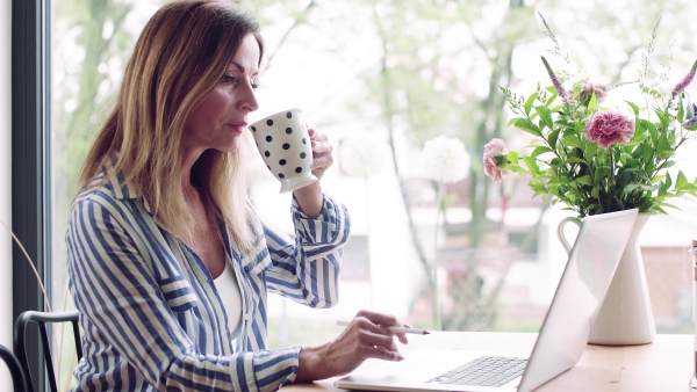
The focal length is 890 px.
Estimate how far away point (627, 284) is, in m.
1.518
